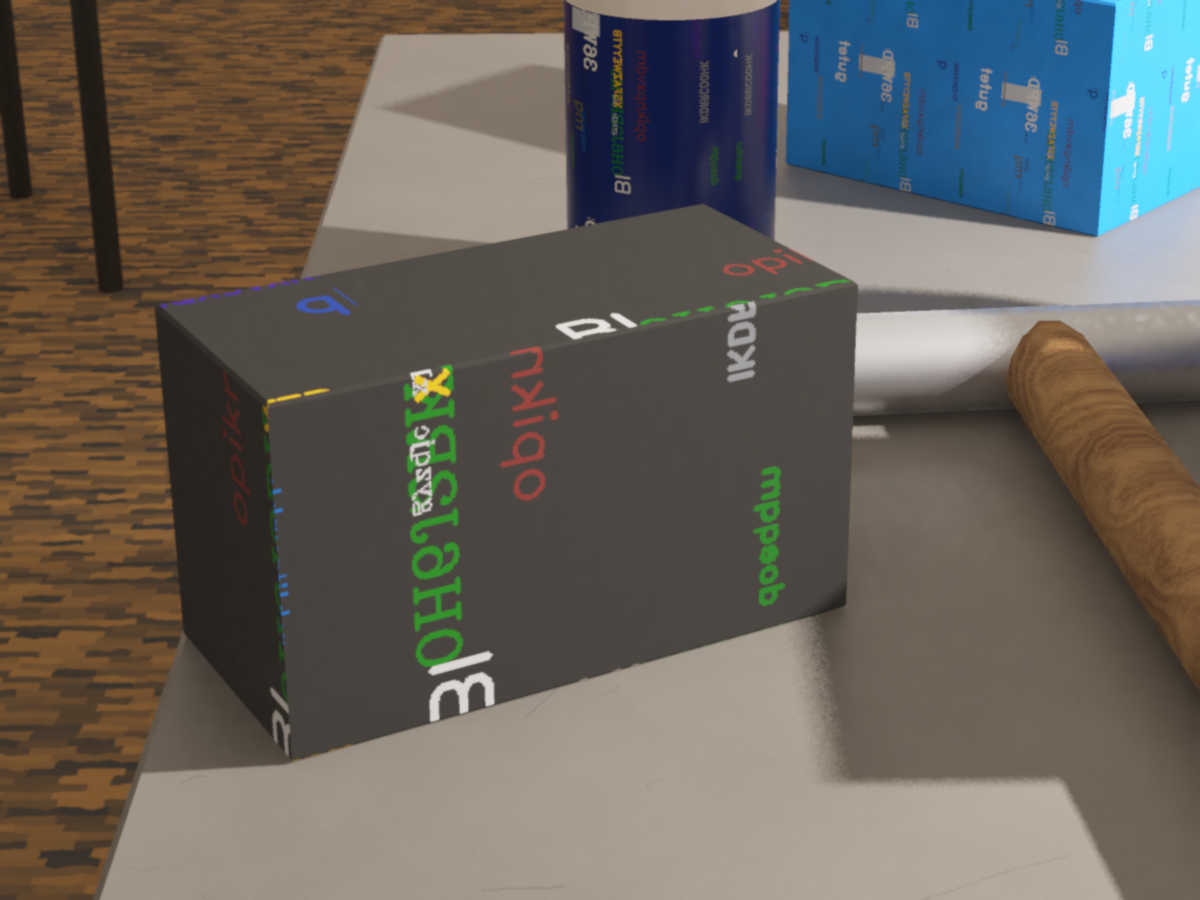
What's the distance from my viewpoint to the box at pixel (505, 467)? Answer in mm. Just the number.
=> 469
Could you work out the distance between the spot at (333, 678) and the spot at (946, 69)? Answer in mm. Just the number.
=> 384
The spot at (946, 69) is it farther from camera than the spot at (333, 678)? (yes/no)
=> yes
please estimate depth for the spot at (141, 879)
Answer in mm. Just the number.
=> 434
Give me the range from the camera to the spot at (964, 105). Answer in mm. Just the number.
=> 771
what is distance of the spot at (521, 344) to the camera
Answer in mm. Just the number.
=> 465
Estimate the distance that separates the box at pixel (505, 467) and the spot at (964, 105). Answer in mm. Just the number.
=> 350
Estimate depth: the spot at (599, 508). Answer in mm. Just the number.
=> 484
